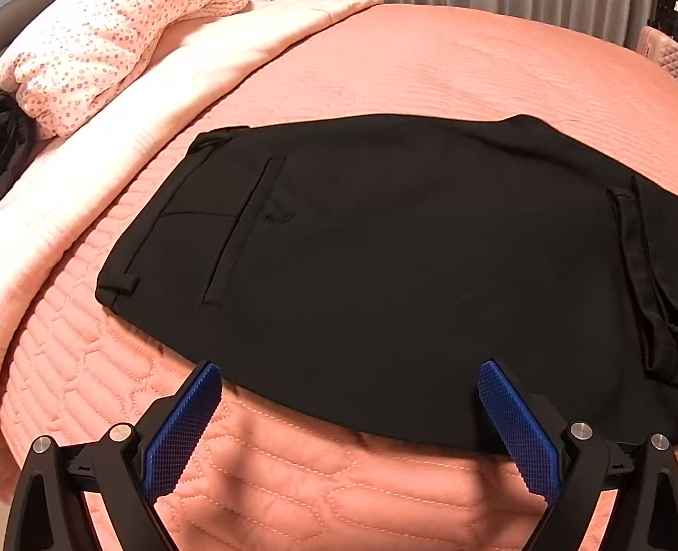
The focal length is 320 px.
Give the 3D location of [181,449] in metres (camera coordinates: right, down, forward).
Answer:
(-0.045, 0.050, 0.076)

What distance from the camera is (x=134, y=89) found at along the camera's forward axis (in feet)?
1.36

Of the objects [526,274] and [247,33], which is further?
[247,33]

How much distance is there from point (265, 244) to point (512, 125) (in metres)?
0.21

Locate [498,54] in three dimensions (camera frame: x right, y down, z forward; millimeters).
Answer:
(263, -368, 402)

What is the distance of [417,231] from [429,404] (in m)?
0.10

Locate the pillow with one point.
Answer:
(117,36)

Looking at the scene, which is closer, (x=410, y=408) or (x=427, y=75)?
(x=410, y=408)

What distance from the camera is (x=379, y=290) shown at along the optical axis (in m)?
0.16

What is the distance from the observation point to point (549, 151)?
0.666 ft

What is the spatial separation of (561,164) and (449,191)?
10.7cm

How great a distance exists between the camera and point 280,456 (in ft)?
0.42

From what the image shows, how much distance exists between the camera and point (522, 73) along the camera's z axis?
0.35 metres

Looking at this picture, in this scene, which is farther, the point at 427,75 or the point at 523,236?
the point at 427,75

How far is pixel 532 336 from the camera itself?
5.32 inches

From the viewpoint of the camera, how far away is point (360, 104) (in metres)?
0.31

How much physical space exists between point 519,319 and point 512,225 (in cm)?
6.3

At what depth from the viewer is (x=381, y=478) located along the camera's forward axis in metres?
0.12

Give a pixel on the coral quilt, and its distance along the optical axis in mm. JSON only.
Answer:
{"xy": [454, 67], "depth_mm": 363}
